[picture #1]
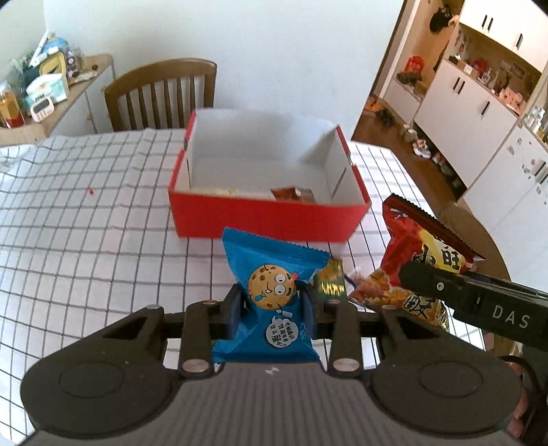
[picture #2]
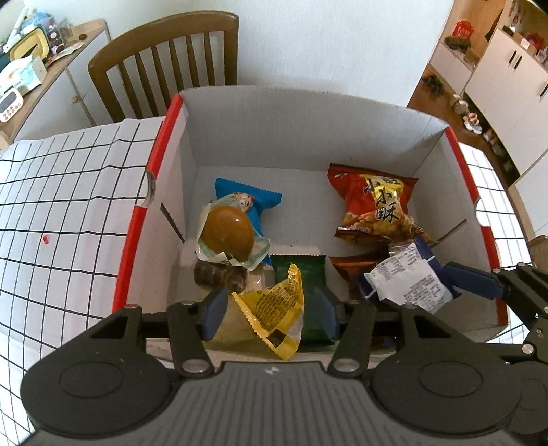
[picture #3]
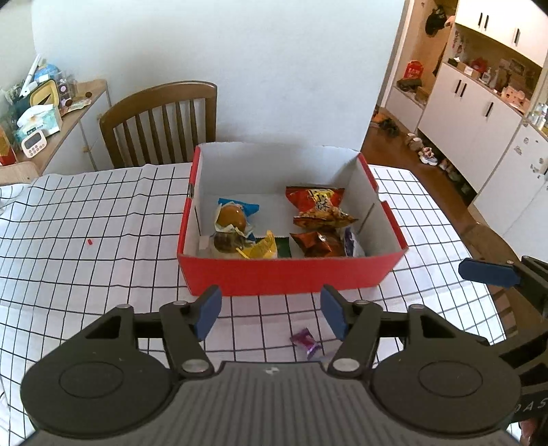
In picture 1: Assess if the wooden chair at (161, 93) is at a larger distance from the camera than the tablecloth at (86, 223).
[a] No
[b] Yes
[b] Yes
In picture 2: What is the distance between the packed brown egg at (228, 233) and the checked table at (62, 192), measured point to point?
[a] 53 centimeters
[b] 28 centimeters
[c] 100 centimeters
[b] 28 centimeters
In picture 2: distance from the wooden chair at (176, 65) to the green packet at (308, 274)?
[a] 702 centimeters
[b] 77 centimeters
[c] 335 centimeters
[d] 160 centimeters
[b] 77 centimeters
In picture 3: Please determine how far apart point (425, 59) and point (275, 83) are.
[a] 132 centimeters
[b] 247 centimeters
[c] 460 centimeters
[b] 247 centimeters
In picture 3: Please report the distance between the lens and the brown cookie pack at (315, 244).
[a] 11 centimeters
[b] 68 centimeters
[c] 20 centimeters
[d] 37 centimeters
[d] 37 centimeters
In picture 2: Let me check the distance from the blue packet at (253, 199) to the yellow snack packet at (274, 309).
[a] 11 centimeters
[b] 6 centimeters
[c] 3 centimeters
[a] 11 centimeters
